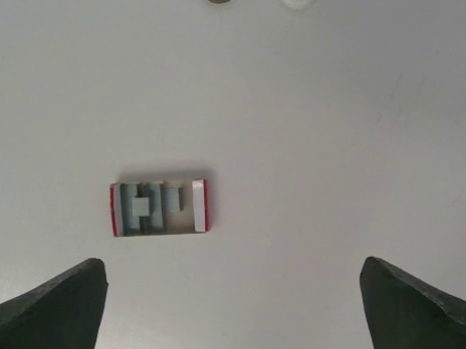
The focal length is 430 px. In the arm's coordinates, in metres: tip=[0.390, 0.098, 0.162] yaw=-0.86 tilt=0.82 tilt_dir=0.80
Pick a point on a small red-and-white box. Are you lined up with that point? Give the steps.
Small red-and-white box: pixel (158, 207)
Where the gripper would land if lowered vertically: (255, 224)
Gap right in the image ≈ -0.068 m
Gap up in the image ≈ 0.013 m
Image right, in the arm's axes = (cos(yaw), sin(yaw)) = (cos(-0.86), sin(-0.86)) = (0.652, -0.758)
Image up, in the arm's axes = (-sin(yaw), cos(yaw)) = (0.758, 0.652)
Move = gap right * image right + gap up * image up = -0.068 * (0.652, -0.758) + 0.013 * (0.758, 0.652) = (-0.034, 0.060) m
Target = tip + move = (0.390, 0.098) + (-0.034, 0.060) = (0.356, 0.158) m
Distance to move = sqrt((-0.034)^2 + 0.060^2) = 0.069 m
Lined up (within 0.02 m)? 0.069 >= 0.02, so no
